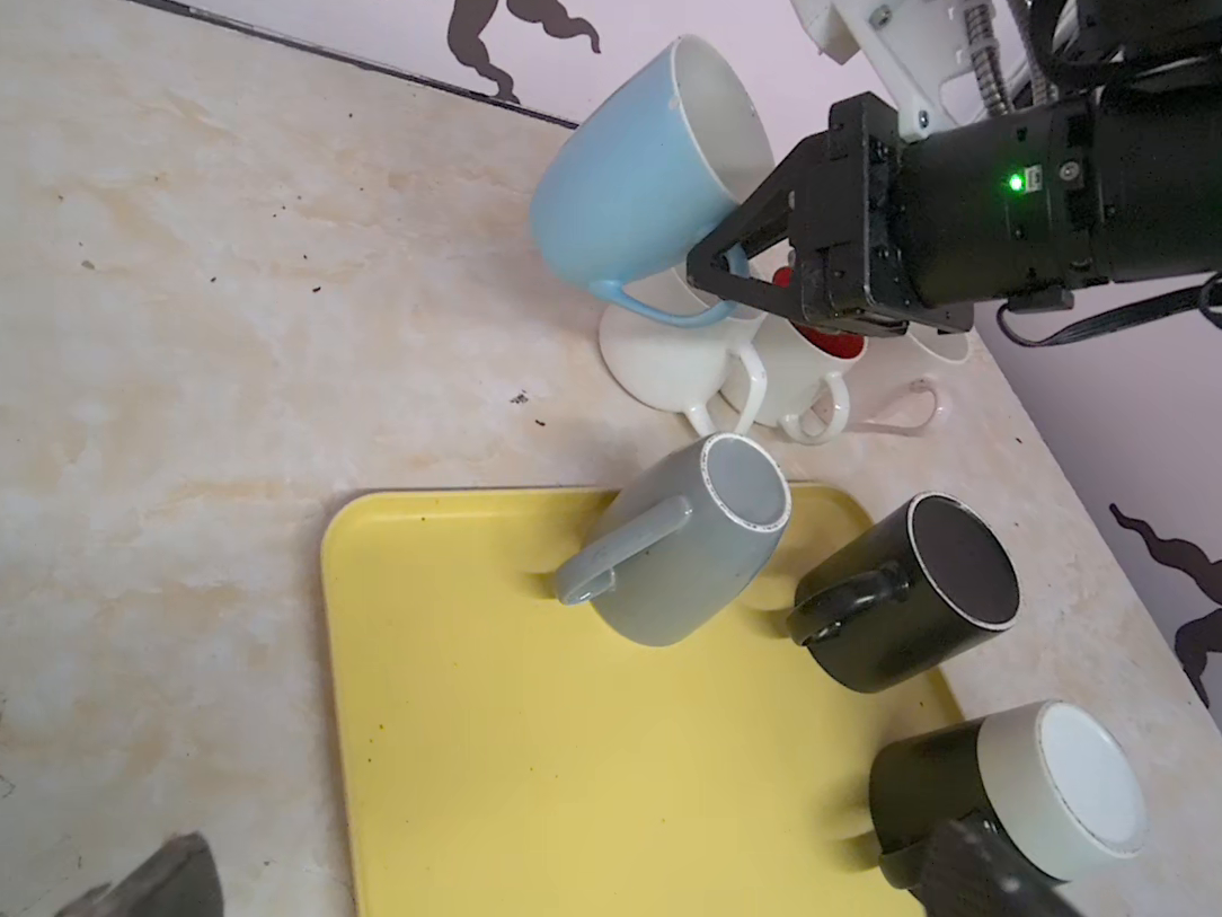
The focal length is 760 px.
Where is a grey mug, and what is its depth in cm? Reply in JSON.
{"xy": [690, 528], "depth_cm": 35.3}
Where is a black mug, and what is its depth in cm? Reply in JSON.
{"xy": [915, 593], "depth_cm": 39.9}
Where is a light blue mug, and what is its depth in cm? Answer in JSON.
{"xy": [667, 157], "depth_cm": 31.2}
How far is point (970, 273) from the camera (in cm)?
24.9
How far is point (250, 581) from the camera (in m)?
0.34
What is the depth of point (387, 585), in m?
0.37
